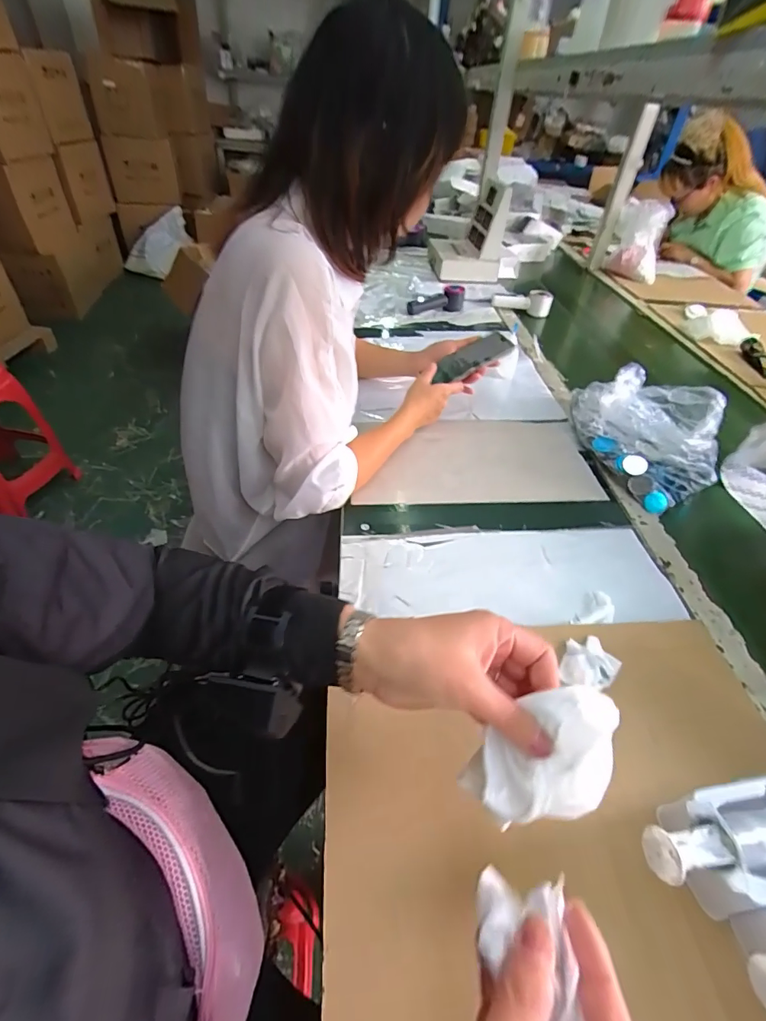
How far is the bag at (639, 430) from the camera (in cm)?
71.4
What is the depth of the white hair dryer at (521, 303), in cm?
122.2
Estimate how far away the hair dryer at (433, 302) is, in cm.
117.8
